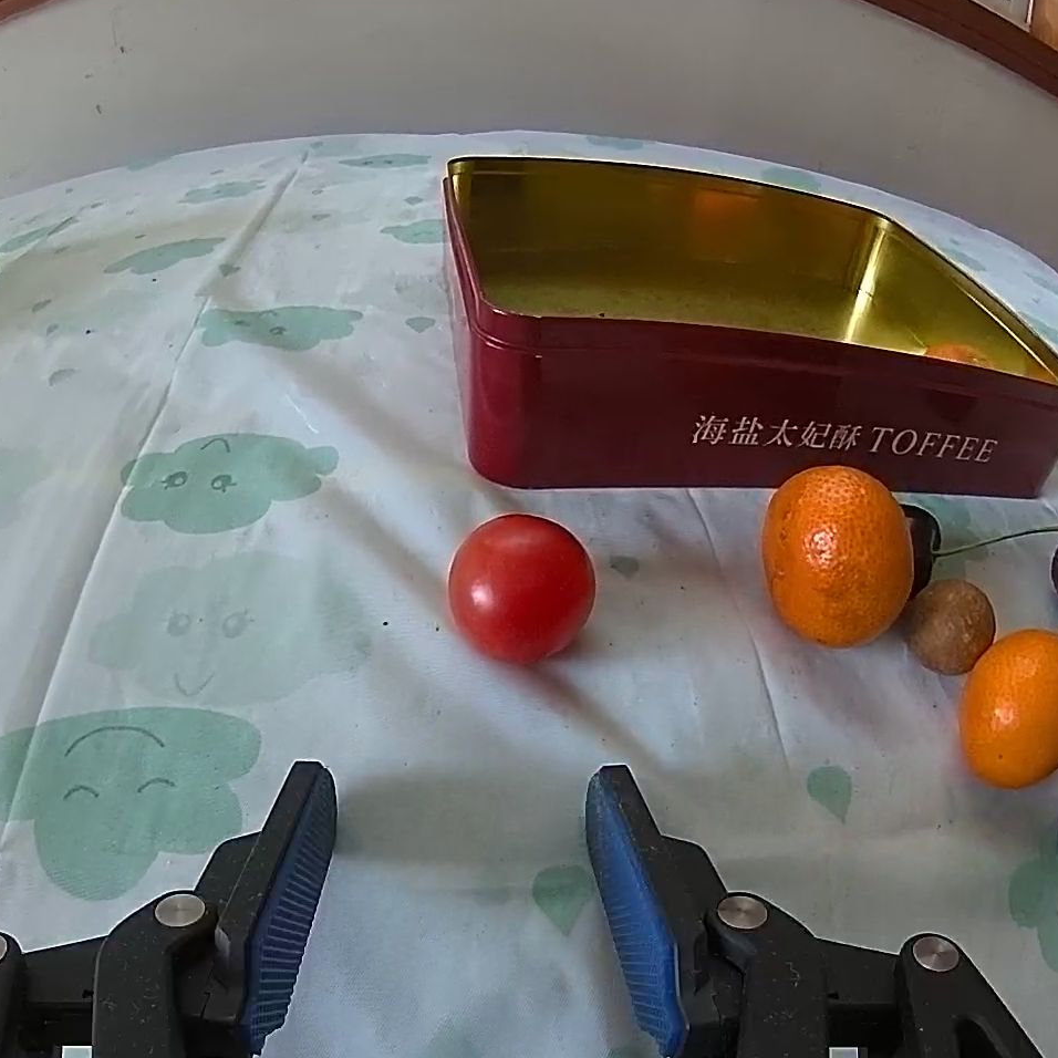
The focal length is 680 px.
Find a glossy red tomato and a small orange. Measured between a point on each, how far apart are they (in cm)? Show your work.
Glossy red tomato: at (518, 576), depth: about 13.4 cm
Small orange: at (1028, 695), depth: about 10.8 cm
Offset in the image plane: about 11.4 cm
Depth offset = 13.4 - 10.8 = 2.6 cm
Straight-line distance = sqrt(offset in the image plane^2 + depth offset^2) = sqrt(11.4^2 + 2.6^2) = 11.7 cm
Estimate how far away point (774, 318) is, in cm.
26.8
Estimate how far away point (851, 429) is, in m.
0.173
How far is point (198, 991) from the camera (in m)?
0.066
